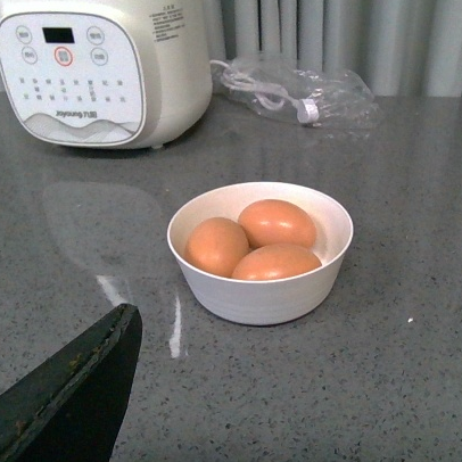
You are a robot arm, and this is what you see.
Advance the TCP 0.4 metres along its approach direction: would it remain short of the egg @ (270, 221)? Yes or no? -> No.
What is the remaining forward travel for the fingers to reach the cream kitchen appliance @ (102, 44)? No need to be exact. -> 37 centimetres.
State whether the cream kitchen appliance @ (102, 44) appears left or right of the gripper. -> Left.
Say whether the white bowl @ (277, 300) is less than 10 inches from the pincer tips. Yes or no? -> Yes.
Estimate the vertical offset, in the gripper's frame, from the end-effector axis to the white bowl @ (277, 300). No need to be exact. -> 10 centimetres down.
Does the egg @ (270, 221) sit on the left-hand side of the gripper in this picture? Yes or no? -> Yes.
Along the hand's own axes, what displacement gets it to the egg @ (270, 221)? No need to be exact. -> 2 centimetres left, then 9 centimetres down, then 19 centimetres forward.
